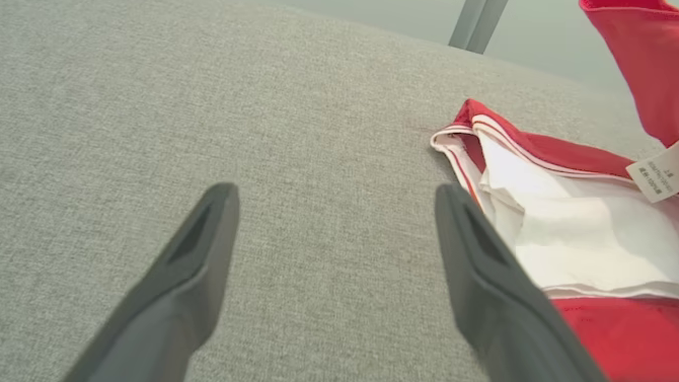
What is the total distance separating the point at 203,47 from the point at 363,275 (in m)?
0.220

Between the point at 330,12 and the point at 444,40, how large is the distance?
0.633 feet

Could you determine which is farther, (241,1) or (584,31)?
(584,31)

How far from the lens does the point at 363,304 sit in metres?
0.226

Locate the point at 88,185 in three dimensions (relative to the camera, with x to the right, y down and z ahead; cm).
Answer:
(-12.1, -0.3, 23.4)

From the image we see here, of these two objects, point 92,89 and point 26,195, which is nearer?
point 26,195

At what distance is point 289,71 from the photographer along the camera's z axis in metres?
0.357

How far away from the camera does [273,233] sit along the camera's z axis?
9.47 inches

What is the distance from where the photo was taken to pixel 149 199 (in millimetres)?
237

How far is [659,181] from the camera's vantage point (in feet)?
0.886

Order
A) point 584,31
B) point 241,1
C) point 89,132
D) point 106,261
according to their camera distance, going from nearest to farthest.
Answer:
point 106,261
point 89,132
point 241,1
point 584,31

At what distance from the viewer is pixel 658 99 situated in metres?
0.255

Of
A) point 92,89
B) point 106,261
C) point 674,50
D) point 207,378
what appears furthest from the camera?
point 92,89

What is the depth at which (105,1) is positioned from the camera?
15.29 inches

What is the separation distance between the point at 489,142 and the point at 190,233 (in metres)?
0.246

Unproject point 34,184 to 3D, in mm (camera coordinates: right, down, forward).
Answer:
(-143, -3, 227)

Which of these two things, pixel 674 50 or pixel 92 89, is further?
pixel 92 89

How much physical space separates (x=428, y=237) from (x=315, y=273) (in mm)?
67

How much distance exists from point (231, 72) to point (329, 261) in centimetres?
16.8

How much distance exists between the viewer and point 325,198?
26.6 centimetres

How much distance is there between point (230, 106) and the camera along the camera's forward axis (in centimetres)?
30.5

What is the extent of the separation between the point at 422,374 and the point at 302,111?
0.584 feet

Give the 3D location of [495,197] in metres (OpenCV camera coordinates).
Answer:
(0.088, 0.003, 0.285)
